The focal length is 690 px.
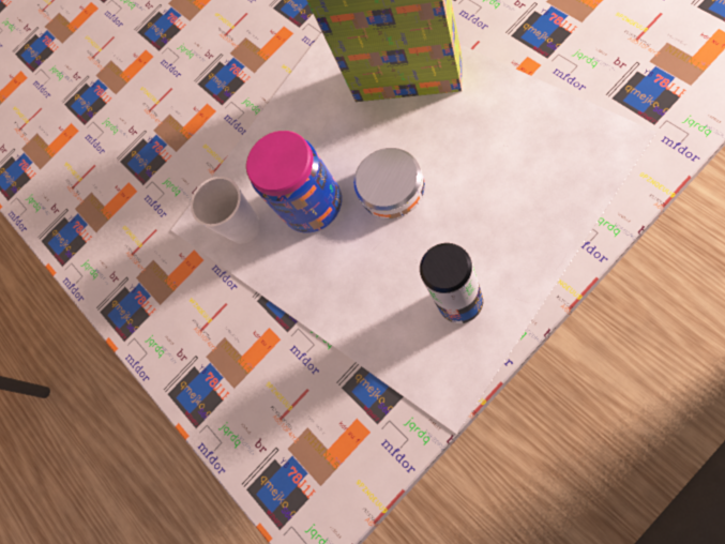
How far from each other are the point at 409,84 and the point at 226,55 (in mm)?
303

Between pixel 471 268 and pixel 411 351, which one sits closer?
pixel 471 268

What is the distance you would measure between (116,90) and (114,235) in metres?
0.241

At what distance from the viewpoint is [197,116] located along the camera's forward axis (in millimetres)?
991

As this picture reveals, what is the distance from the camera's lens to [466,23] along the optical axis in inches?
36.52

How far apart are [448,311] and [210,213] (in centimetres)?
33.1

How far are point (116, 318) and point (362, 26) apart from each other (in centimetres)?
49.4

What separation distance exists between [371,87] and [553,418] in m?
0.764

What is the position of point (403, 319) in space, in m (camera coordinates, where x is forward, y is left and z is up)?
(0.820, -0.048, -0.056)

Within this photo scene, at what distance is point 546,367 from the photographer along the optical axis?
1361 millimetres

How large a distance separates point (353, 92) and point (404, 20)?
0.160m

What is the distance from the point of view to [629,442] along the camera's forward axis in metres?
1.285

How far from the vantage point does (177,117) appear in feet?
3.281

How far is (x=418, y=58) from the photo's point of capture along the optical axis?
828 millimetres

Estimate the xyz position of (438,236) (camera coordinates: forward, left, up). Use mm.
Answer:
(841, -92, 44)

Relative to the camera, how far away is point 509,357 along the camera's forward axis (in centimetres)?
77.9

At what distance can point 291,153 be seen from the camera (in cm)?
77.8

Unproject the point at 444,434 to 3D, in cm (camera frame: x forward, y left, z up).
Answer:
(77.1, -9.1, -17.9)

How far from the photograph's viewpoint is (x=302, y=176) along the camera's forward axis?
76.7 cm
